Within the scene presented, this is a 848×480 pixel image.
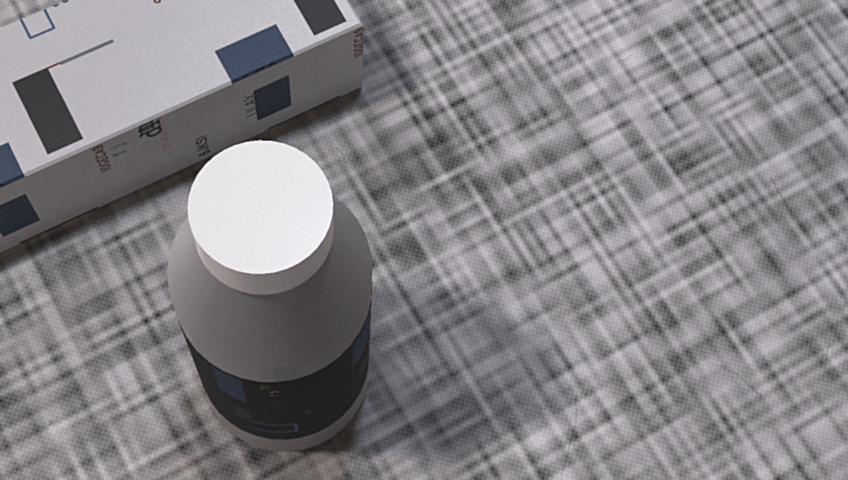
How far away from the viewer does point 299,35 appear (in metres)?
0.39

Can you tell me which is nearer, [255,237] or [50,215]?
[255,237]

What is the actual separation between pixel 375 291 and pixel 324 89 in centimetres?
6.5

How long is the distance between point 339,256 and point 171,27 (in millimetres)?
124

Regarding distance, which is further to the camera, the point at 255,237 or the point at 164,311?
the point at 164,311

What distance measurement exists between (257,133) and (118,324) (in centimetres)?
7.3

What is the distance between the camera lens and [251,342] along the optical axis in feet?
1.00

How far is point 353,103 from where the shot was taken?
0.43 meters

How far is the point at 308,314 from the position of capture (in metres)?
0.30

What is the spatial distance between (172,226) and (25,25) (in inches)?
2.85

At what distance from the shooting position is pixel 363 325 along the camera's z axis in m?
0.33

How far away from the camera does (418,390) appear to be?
39.8 cm

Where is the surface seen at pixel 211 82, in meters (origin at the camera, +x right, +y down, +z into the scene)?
(-0.060, -0.045, 0.387)

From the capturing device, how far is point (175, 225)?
0.41 m

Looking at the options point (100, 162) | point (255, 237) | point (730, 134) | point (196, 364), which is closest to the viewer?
point (255, 237)

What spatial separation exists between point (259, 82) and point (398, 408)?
4.05 inches

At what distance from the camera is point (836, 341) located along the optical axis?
410mm

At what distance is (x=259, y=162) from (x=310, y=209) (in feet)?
0.05

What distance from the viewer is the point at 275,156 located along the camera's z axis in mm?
287

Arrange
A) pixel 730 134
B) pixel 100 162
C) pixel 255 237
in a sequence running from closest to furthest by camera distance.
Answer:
pixel 255 237, pixel 100 162, pixel 730 134

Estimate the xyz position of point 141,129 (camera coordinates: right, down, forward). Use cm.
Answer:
(-8.0, -3.1, 38.5)

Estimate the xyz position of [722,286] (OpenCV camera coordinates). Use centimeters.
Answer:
(9.1, 1.4, 41.5)
